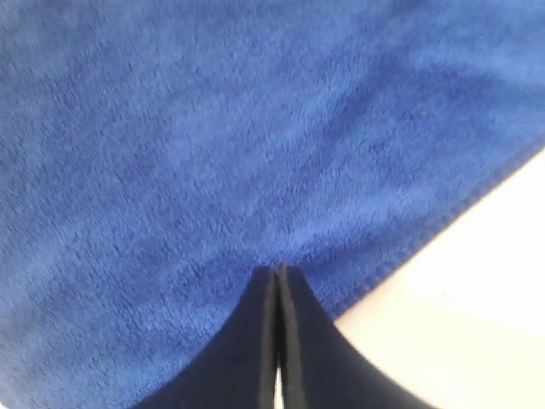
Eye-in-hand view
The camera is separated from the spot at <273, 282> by 10.3 centimetres.
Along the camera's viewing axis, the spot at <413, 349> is 12.9 centimetres out.
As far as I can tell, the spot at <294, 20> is 13.1 centimetres from the camera.
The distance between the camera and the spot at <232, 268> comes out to 12.3 centimetres.
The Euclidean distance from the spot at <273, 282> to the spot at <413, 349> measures 5.6 centimetres.
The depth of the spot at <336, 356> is 7.3 centimetres.
